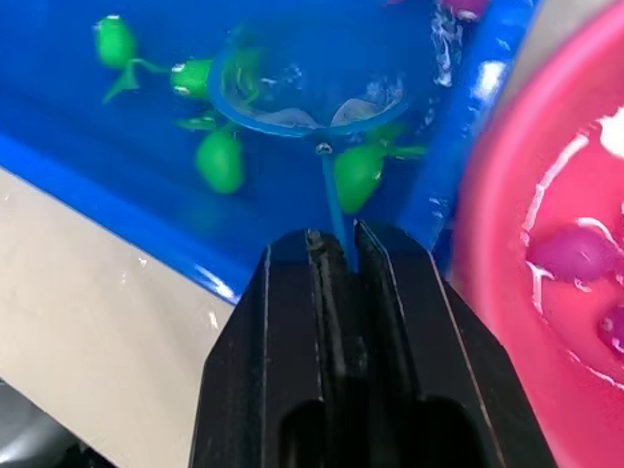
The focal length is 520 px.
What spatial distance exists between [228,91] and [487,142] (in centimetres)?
10.0

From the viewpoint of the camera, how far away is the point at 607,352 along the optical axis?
0.165m

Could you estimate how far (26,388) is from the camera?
277 millimetres

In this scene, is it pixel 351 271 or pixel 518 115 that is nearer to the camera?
pixel 351 271

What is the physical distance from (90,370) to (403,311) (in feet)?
0.782

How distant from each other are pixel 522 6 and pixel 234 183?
0.112 metres

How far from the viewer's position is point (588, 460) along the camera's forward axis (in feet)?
0.379

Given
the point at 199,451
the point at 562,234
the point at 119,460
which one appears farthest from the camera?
the point at 119,460

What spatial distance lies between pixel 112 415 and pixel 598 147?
24.0 centimetres

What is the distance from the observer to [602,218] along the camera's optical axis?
166mm

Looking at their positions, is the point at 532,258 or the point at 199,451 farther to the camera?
the point at 532,258

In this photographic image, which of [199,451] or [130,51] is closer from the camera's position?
[199,451]

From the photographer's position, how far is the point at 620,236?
0.165 m

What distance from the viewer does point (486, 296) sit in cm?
11.4

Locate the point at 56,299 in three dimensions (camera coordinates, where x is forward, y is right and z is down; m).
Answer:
(0.269, -0.133, 0.034)

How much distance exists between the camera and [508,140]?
0.112m

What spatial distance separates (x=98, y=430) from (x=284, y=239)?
22.4 cm

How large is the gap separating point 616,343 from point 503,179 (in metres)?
0.089

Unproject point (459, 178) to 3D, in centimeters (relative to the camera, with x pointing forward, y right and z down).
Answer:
(12.4, 3.5, -1.3)

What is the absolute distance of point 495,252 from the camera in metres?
0.115

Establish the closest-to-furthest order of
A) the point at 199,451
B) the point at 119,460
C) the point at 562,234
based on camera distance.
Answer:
1. the point at 199,451
2. the point at 562,234
3. the point at 119,460

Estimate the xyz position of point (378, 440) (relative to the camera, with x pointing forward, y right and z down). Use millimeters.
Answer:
(62, 8, 25)

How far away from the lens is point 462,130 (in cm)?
12.4
